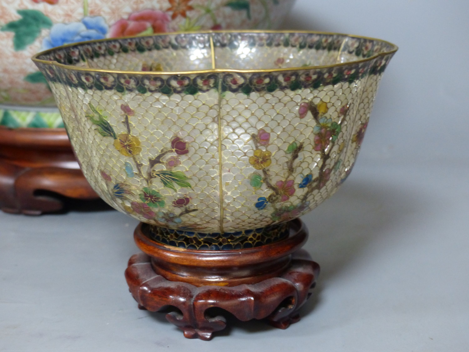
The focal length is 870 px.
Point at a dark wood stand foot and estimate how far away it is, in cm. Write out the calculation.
Position in the image: (223, 283)
Edges: (128, 283), (315, 280)
Size in pixels = √((315 − 128)² + (283 − 280)²) = 187 px
Real size ≈ 7.9 cm
Depth = focal length × real size ÷ size in pixels = 870 × 7.9 ÷ 187 = 36.8 cm
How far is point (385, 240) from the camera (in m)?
0.458
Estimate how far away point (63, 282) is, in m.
0.415
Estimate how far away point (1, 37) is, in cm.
45.6
